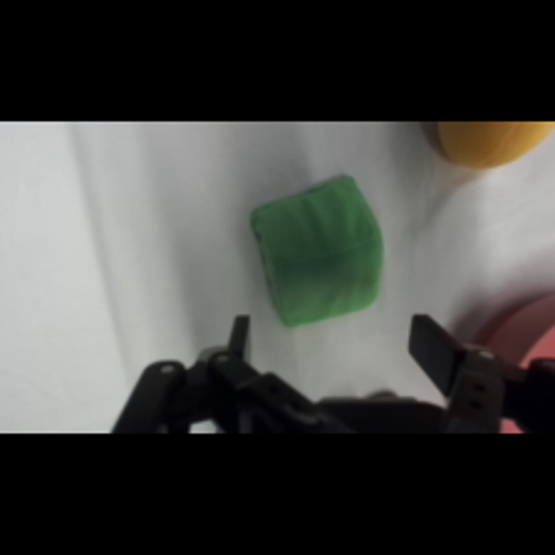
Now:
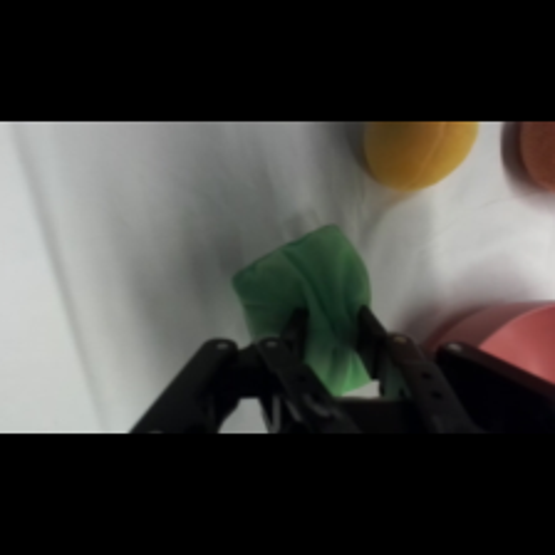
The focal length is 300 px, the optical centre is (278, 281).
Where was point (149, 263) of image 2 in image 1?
[225, 236]
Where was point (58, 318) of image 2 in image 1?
[145, 282]
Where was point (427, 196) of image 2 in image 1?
[501, 175]
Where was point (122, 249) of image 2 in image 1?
[202, 222]
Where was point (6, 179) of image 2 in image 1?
[109, 158]
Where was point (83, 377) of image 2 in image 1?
[163, 336]
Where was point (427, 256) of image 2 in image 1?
[494, 238]
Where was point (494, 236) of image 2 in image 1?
out of view
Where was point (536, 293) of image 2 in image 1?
out of view
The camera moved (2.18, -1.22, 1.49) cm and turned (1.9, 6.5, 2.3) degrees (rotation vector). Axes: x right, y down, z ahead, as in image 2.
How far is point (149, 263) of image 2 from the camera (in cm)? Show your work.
In image 1: (225, 236)
Lens distortion: small
Without the rotation = (225, 236) rotated by (-1.9, -6.5, -2.3) degrees = (188, 248)
Shift in x = 188 - 149 = 39 px
Pixels from centre = 188 - 278 = -90 px
Depth = (focal length * move right - pixels from centre * move ahead) / shift = (300 * 2.18 - (-90) * 1.49) / 39 = (654 - (-134.1)) / 39 = 788.1 / 39 = 20.2 cm
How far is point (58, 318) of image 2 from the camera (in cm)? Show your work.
In image 1: (145, 282)
Lens distortion: small
Without the rotation = (145, 282) rotated by (-1.9, -6.5, -2.3) degrees = (102, 299)
Shift in x = 102 - 58 = 44 px
Pixels from centre = 102 - 278 = -176 px
Depth = (focal length * move right - pixels from centre * move ahead) / shift = (300 * 2.18 - (-176) * 1.49) / 44 = (654 - (-262.24)) / 44 = 916.24 / 44 = 20.8 cm
